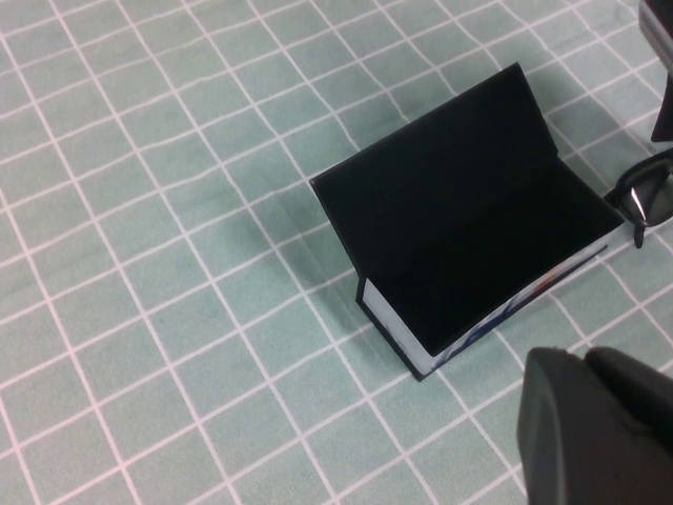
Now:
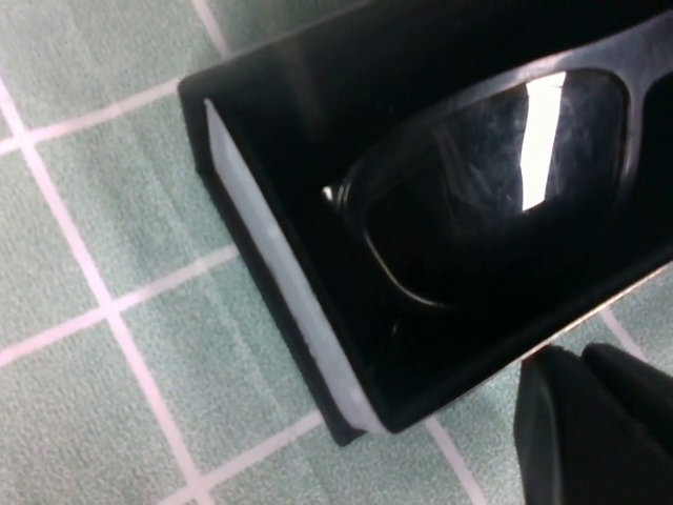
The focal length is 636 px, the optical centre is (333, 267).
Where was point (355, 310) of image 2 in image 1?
[414, 331]
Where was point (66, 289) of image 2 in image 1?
[320, 339]
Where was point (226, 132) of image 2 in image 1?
[374, 286]
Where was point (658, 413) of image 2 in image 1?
on the gripper
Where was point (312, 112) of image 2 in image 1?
[396, 279]
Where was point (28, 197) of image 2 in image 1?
[305, 311]
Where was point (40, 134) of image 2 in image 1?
[306, 291]
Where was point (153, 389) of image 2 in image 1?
[350, 368]
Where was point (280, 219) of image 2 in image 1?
[391, 308]
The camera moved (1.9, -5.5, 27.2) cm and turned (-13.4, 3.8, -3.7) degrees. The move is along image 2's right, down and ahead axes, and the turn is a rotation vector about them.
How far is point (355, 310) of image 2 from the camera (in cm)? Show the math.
Same point in image 1: (414, 331)
Lens distortion: small
With the camera's turn undone = (414, 331) rotated by (13.4, -3.8, 3.7) degrees = (372, 185)
Shift in y = 185 − 310 = -125 px
Pixels from centre = 185 − 267 = -82 px
Depth = (focal length × move down − pixels from centre × move ahead) ÷ shift = (636 × (-5.5) − (-82) × 27.2) ÷ (-125) = (-3498 − (-2230.4)) ÷ (-125) = -1267.6 ÷ (-125) = 10.1 cm
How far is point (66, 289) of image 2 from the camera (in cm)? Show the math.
Same point in image 1: (320, 339)
Lens distortion: small
With the camera's turn undone = (320, 339) rotated by (13.4, -3.8, 3.7) degrees = (278, 187)
Shift in x = 278 − 66 = 212 px
Pixels from centre = 278 − 333 = -55 px
Depth = (focal length × move right − pixels from centre × move ahead) ÷ shift = (636 × 1.9 − (-55) × 27.2) ÷ 212 = (1208.4 − (-1496)) ÷ 212 = 2704.4 ÷ 212 = 12.8 cm
